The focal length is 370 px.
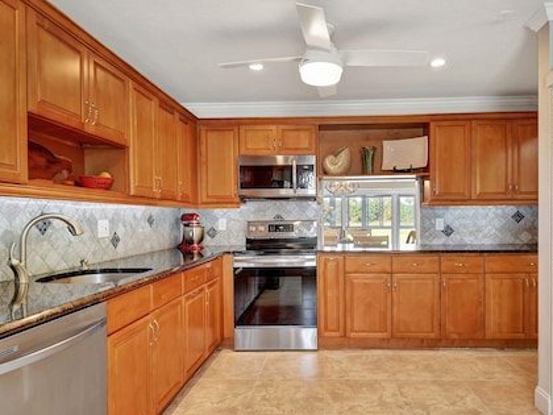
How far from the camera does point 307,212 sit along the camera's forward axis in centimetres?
400

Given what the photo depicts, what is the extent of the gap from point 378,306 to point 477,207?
5.14ft

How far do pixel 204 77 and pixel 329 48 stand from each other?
5.14ft

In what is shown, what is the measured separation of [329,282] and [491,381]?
1.52 meters

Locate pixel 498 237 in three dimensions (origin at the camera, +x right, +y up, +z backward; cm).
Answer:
(238, -32, -369)

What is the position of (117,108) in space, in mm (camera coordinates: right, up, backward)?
(-978, 614, -2495)

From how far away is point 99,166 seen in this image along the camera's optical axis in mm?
2646

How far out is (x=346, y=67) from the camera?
9.92 ft

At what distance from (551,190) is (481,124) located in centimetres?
167

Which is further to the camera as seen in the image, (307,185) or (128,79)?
(307,185)

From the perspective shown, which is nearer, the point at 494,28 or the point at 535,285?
the point at 494,28

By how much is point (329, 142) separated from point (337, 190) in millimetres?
552

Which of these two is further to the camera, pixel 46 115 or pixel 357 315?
pixel 357 315

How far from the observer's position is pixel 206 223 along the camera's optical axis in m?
4.15

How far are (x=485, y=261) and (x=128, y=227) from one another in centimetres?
314

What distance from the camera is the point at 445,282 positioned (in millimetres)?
3230

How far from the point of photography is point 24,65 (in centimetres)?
179

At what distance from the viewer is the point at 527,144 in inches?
134

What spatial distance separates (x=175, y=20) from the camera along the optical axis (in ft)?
7.89

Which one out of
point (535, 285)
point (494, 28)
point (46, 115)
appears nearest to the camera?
point (46, 115)

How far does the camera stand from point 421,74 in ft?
10.1

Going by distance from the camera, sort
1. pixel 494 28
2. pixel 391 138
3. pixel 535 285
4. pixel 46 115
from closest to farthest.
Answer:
pixel 46 115 < pixel 494 28 < pixel 535 285 < pixel 391 138

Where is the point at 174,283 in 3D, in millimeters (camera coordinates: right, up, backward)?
(-646, -501, -2468)
